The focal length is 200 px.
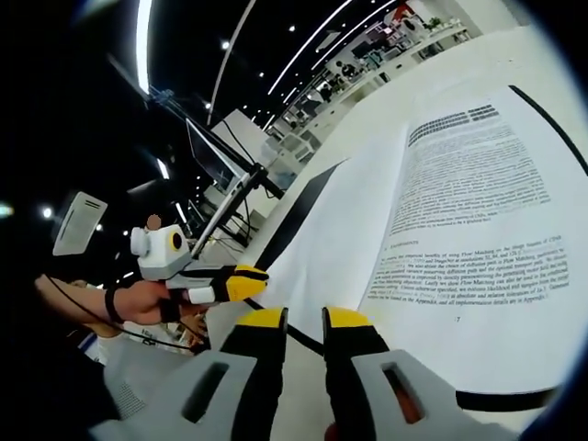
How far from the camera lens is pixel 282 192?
70.4 centimetres

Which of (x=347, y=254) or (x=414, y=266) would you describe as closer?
(x=414, y=266)

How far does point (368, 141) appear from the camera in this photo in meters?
0.344

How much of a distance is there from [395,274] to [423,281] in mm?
23

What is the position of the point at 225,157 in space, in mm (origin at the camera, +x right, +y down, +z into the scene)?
(-196, -174, 454)

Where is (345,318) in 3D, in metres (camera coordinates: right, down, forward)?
(0.024, 0.050, 0.093)

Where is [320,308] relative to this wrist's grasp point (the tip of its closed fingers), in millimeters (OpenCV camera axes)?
(12, 7, 25)

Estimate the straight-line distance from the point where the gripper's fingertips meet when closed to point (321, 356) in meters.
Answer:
0.039

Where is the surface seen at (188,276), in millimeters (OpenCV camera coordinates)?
(-158, 72, 233)

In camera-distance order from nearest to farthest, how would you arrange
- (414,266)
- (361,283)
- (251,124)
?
(414,266) → (361,283) → (251,124)

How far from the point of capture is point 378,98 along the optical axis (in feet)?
1.891

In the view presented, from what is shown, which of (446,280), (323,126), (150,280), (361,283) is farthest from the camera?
(323,126)

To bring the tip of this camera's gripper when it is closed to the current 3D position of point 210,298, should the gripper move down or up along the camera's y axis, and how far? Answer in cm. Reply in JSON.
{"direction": "down", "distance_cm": 2.8}

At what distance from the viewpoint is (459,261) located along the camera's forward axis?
0.080 metres

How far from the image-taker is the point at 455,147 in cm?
13.1

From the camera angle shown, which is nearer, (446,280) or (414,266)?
(446,280)

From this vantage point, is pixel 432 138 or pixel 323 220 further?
pixel 323 220

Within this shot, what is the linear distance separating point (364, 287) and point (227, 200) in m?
0.431

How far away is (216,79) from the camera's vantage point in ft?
8.541

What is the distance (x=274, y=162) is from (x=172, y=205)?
2774 mm

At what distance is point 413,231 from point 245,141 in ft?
15.575

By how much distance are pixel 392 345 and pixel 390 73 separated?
94.34 inches

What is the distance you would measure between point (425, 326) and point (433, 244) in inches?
2.07

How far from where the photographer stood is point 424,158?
16.2cm

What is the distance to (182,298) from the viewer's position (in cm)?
21.8

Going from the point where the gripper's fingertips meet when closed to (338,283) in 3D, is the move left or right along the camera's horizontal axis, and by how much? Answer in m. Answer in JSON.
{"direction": "right", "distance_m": 0.027}

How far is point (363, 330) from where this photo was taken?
0.081 metres
